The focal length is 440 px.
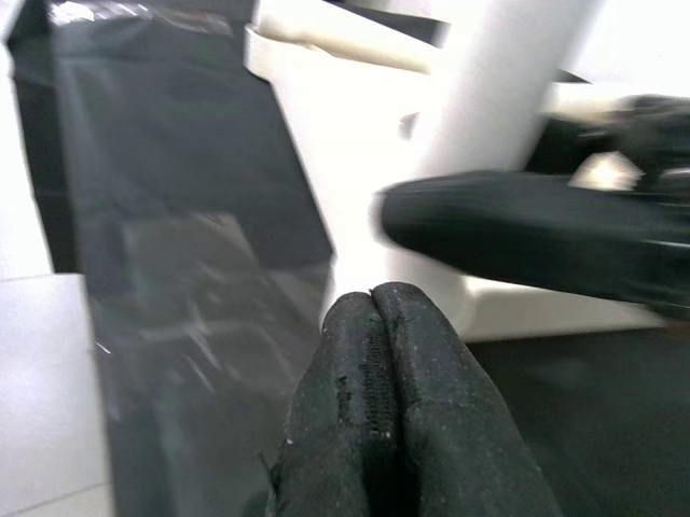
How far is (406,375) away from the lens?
2.56 inches

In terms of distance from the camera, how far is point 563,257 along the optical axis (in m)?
0.09

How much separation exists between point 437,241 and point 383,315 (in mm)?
29

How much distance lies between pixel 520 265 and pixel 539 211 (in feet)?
0.04

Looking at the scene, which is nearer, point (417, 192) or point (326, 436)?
point (326, 436)

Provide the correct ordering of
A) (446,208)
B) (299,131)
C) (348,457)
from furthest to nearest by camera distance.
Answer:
1. (299,131)
2. (446,208)
3. (348,457)

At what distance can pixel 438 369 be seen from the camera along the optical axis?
65mm

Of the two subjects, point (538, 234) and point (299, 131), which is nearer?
point (538, 234)

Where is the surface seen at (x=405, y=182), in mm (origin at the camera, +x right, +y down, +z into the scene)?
(14, -20, 112)

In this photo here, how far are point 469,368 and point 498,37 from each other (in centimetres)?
8.2

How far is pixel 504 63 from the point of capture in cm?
10.8

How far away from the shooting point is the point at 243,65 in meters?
0.37

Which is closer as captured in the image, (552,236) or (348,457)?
(348,457)

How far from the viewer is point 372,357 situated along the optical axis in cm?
6.8

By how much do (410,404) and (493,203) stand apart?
0.168ft

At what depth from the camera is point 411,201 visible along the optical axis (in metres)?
0.10

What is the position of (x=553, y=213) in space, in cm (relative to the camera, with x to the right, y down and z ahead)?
(4.2, -1.0, 9.1)

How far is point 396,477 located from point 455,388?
0.01 metres

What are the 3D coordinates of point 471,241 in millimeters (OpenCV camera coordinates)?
(26, -4, 97)

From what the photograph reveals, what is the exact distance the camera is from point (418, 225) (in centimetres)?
10.3

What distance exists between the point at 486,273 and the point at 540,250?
13 mm

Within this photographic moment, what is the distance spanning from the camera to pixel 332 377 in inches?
2.53

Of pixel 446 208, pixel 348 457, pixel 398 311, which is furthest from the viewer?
pixel 446 208
